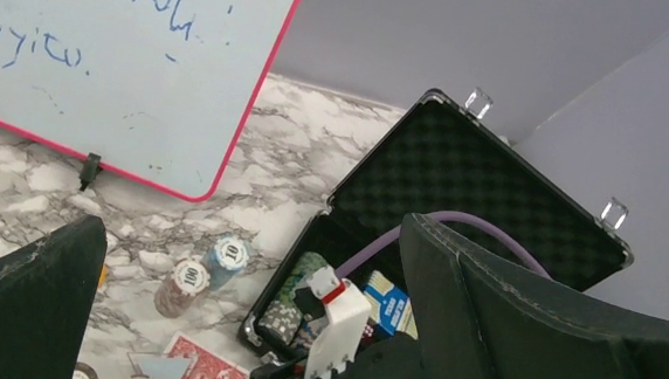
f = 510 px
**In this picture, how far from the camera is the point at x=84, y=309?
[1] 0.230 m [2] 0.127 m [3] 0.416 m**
2

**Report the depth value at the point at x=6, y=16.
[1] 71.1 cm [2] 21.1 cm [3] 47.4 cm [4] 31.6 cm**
3

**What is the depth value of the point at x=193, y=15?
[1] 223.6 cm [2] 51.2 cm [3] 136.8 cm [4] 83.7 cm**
2

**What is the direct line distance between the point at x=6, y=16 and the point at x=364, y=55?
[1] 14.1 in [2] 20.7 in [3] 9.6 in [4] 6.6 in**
2

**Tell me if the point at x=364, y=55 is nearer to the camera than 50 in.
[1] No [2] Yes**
2

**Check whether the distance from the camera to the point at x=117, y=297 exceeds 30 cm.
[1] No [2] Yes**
2

